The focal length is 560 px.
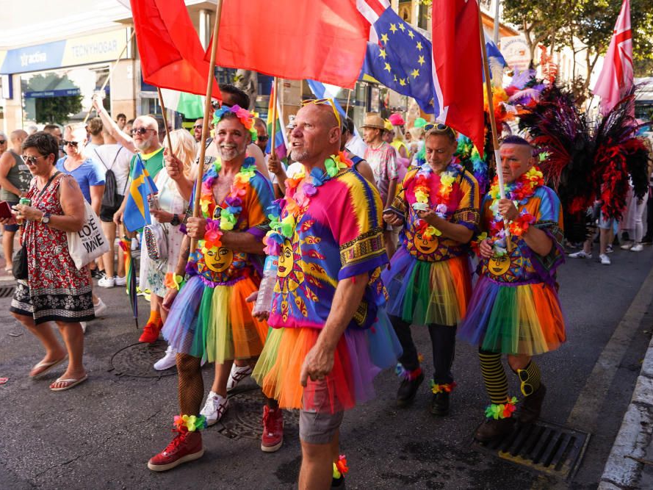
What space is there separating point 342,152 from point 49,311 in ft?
10.0

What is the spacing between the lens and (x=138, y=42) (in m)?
3.42

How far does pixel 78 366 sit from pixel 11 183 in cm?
512

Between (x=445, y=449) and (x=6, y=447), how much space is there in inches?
113

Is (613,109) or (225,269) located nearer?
(225,269)

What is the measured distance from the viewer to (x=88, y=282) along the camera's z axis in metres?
4.70

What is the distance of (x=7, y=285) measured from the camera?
761 cm

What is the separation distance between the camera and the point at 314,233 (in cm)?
267

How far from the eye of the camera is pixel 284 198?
2964 millimetres

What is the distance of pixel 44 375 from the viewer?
15.7 ft

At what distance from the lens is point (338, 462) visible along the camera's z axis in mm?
2925

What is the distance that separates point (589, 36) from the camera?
19.9 metres

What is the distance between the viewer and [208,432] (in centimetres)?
391

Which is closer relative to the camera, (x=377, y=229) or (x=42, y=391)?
(x=377, y=229)

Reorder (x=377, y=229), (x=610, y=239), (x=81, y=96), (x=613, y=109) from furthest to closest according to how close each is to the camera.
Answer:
1. (x=81, y=96)
2. (x=610, y=239)
3. (x=613, y=109)
4. (x=377, y=229)

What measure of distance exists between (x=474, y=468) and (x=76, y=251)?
3409 mm

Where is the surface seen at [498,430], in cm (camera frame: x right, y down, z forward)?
(117, 126, 381)

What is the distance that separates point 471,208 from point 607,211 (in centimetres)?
128

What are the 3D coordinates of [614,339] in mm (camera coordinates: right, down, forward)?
(3110, 1015, 6036)

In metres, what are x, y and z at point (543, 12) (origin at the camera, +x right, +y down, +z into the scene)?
(6.66, -7.16, 17.19)

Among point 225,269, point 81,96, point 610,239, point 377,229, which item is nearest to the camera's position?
point 377,229

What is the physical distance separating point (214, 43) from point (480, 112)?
5.12 ft

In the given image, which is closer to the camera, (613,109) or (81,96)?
(613,109)
